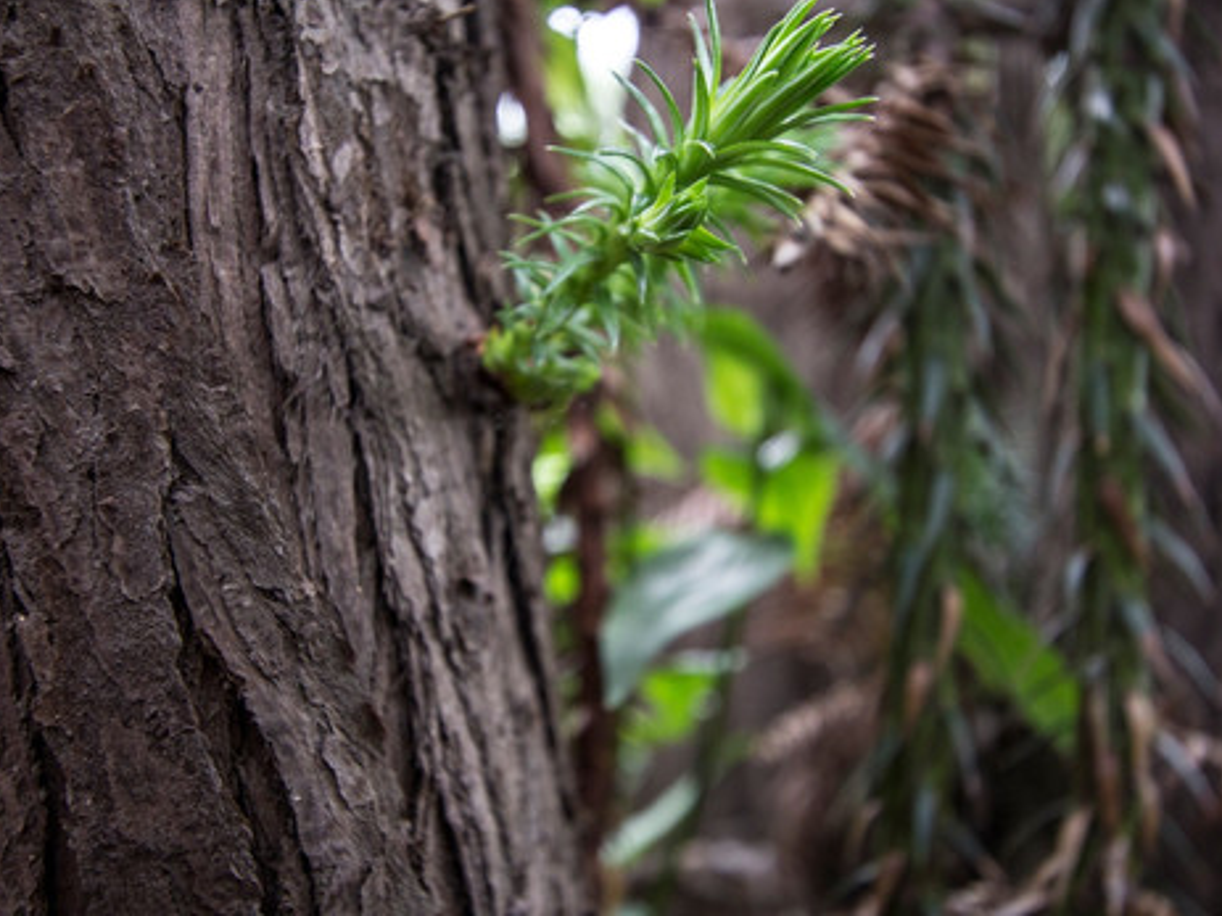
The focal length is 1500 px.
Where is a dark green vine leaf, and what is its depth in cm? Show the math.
Location: (684, 597)
Edge pixels: (603, 658), (774, 537)
Size in the image = √((774 - 603)² + (658 - 537)²) = 209 px
True size ≈ 8.3 cm
Distance = focal length · true size / size in the image = 1500 · 8.3 / 209 = 59.6 cm
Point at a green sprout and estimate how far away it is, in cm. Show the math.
Location: (669, 207)
Edge pixels: (505, 381), (837, 17)
Size in the image = √((837 - 505)² + (381 - 17)²) = 493 px
True size ≈ 11.5 cm
Distance = focal length · true size / size in the image = 1500 · 11.5 / 493 = 35.0 cm
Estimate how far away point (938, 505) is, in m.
0.529
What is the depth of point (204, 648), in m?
0.342
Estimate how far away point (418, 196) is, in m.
0.380
